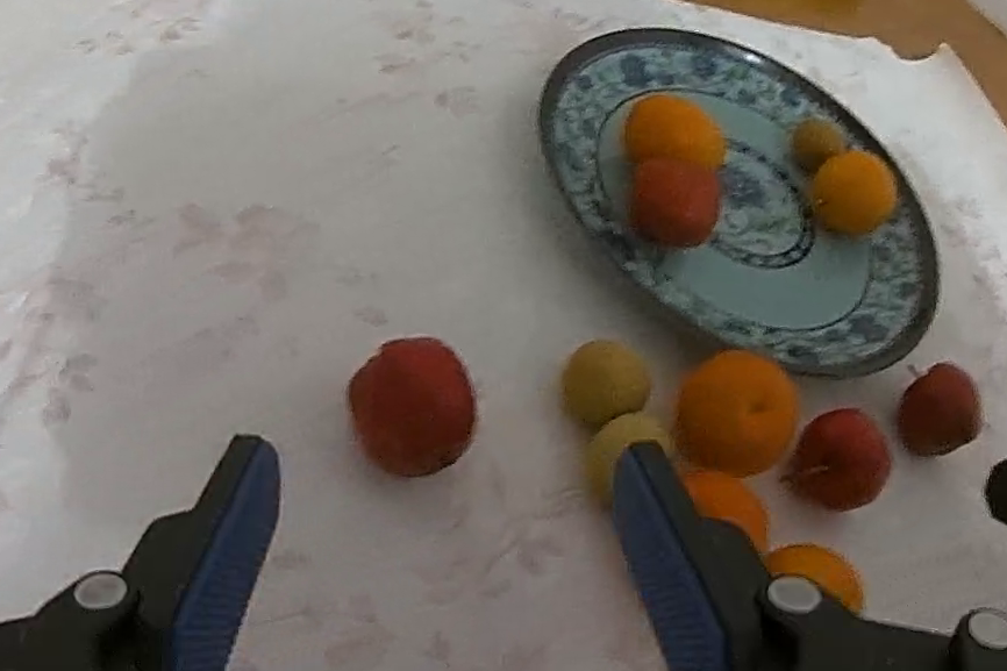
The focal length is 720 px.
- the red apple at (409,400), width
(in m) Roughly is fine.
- About 0.03 m
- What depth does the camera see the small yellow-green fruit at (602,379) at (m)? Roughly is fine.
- About 0.19 m
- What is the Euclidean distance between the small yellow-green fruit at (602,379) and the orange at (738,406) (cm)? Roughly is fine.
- About 4 cm
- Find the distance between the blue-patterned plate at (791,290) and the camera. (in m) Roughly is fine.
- About 0.24 m
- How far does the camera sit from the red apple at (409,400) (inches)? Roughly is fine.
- About 6 in
